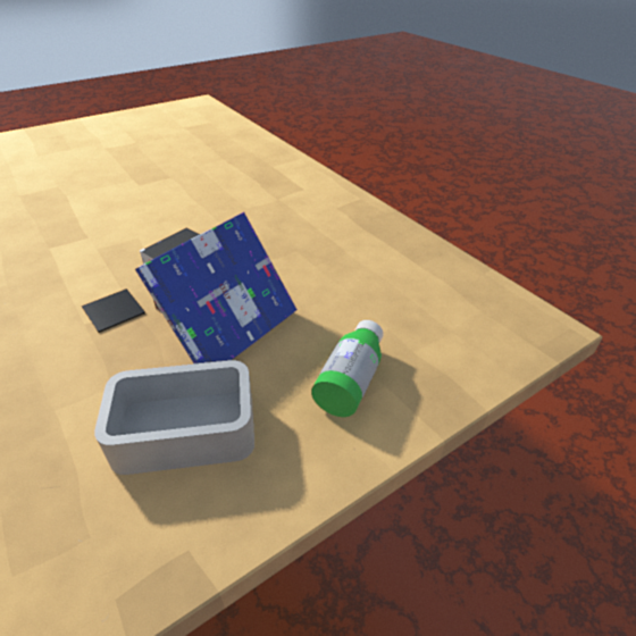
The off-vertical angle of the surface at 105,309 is 90°.
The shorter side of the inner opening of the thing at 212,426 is 6 centimeters.
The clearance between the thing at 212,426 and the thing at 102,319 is 12 centimeters.
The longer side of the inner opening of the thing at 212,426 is 11 centimeters.
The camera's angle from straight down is 49°.
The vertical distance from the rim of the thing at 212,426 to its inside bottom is 4 centimeters.
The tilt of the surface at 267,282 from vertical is 36°.
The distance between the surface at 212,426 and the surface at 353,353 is 15 centimeters.
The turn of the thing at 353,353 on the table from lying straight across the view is 66°.
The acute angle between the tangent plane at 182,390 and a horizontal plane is 90°.
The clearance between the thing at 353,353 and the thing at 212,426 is 6 centimeters.
